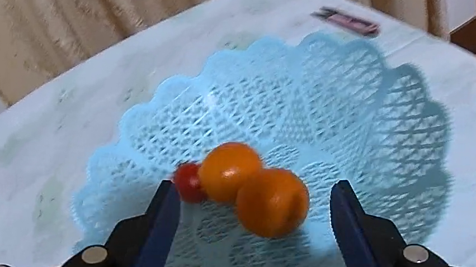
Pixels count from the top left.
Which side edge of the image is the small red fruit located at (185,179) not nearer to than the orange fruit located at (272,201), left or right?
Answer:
right
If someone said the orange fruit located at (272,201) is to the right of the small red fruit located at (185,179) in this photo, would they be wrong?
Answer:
no
